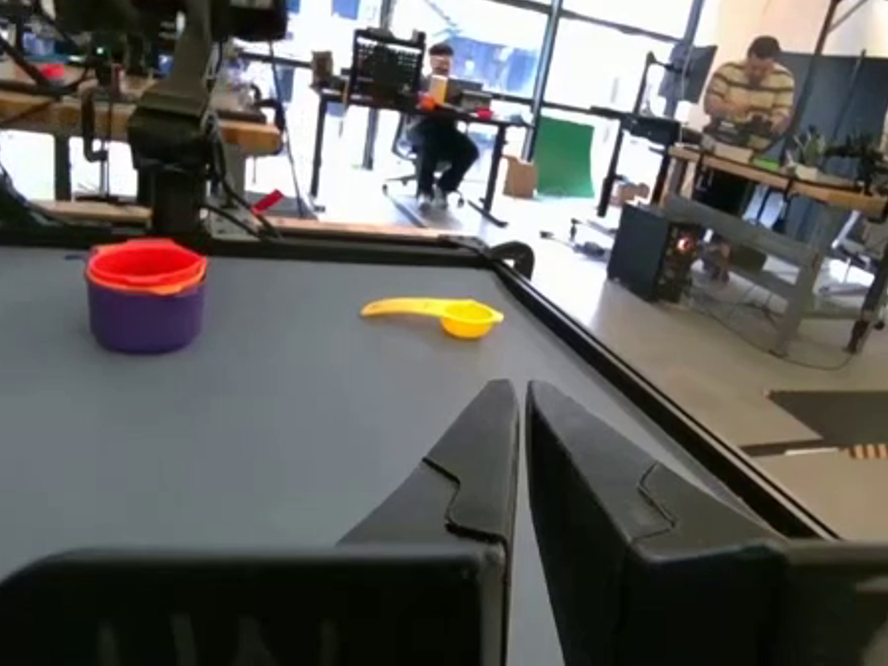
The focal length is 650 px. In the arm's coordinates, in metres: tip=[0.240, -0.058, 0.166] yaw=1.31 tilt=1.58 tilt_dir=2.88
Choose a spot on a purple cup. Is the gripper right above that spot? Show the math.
Purple cup: pixel (145, 308)
Where the gripper would land: below the image
Gap right in the image ~ -0.218 m
Gap up in the image ~ 0.330 m
Image right, in the arm's axes = (cos(yaw), sin(yaw)) = (cos(1.31), sin(1.31)) = (0.258, 0.966)
Image up, in the arm's axes = (-sin(yaw), cos(yaw)) = (-0.966, 0.258)
Move = gap right * image right + gap up * image up = -0.218 * (0.258, 0.966) + 0.330 * (-0.966, 0.258) = (-0.375, -0.125) m
New position = tip + move = (0.240, -0.058) + (-0.375, -0.125) = (-0.135, -0.183) m
Distance to move = sqrt((-0.375)**2 + (-0.125)**2) = 0.395 m
Lined up (within 0.02 m)? 0.395 >= 0.02, so no
